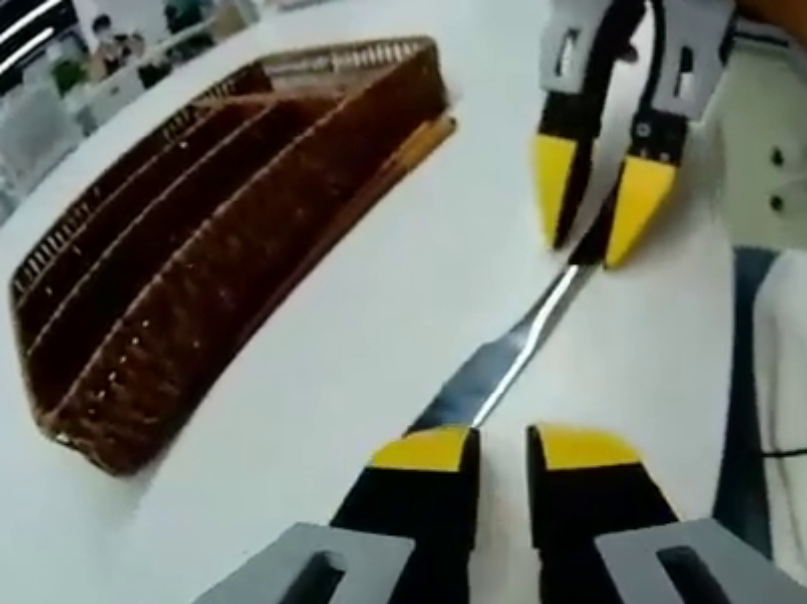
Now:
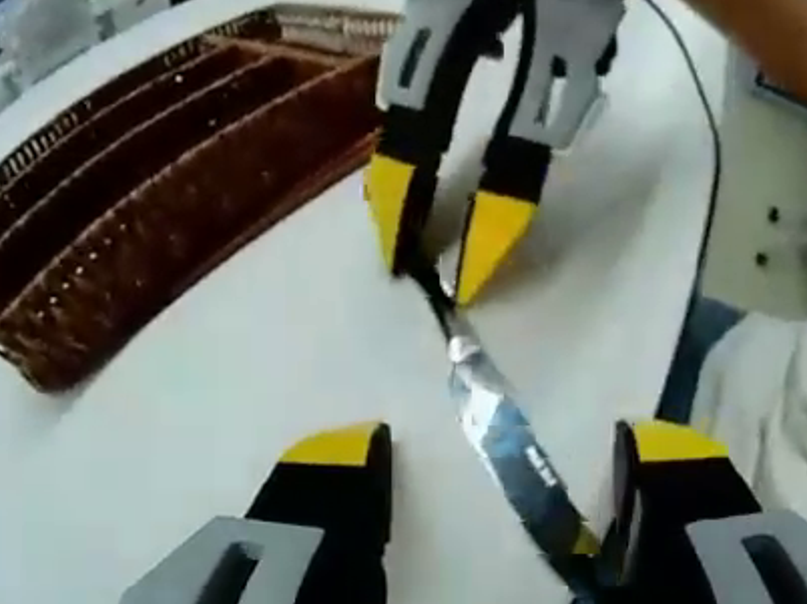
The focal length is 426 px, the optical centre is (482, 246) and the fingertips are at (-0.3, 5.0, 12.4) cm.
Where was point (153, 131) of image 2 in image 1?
[175, 197]
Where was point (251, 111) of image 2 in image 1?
[276, 154]
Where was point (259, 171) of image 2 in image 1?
[294, 210]
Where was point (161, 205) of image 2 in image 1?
[206, 261]
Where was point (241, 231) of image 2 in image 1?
[289, 273]
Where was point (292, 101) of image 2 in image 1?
[311, 137]
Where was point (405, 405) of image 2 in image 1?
[504, 402]
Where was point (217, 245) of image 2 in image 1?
[268, 291]
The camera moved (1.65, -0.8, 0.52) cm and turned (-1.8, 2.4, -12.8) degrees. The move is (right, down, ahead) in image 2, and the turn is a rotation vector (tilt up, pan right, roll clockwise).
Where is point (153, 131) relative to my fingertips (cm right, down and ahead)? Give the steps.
Match in image 1: (175, 197)
Lens distortion: too large to triangulate
Estimated depth: about 19.5 cm
Right of the camera: about -20.1 cm
Down from the camera: about -7.1 cm
From the fingertips = (right, down, depth) - fingertips = (-20.1, -7.1, 19.5) - (-0.3, 5.0, 12.4) = (-19.8, -12.1, 7.1) cm
Between the fingers? no
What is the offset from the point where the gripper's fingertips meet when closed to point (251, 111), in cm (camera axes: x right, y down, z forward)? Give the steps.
Match in image 1: (276, 154)
Lens distortion: too large to triangulate
Estimated depth: about 25.7 cm
Right of the camera: about -16.3 cm
Down from the camera: about -9.6 cm
From the fingertips = (right, down, depth) - fingertips = (-16.3, -9.6, 25.7) - (-0.3, 5.0, 12.4) = (-16.0, -14.6, 13.3) cm
Between the fingers? no
